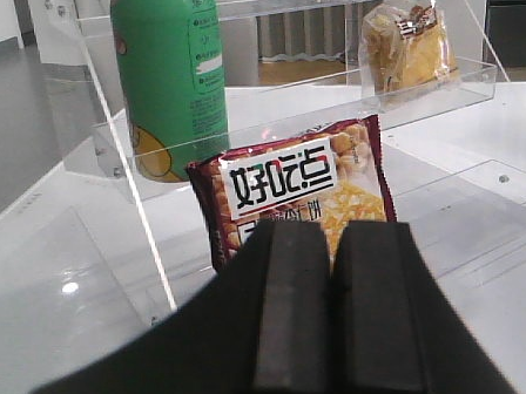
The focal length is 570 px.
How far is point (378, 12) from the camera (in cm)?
50.8
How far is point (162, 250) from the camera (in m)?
0.494
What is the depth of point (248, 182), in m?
0.354
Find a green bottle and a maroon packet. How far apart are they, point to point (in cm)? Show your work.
Green bottle: pixel (164, 17), depth ≈ 34.4 cm
Maroon packet: pixel (318, 175), depth ≈ 38.2 cm
Difference in the image plane ≈ 13.3 cm
Depth difference = 38.2 − 34.4 = 3.8 cm
Straight-line distance = √(difference in the image plane² + depth difference²) = √(13.3² + 3.8²) = 13.8 cm
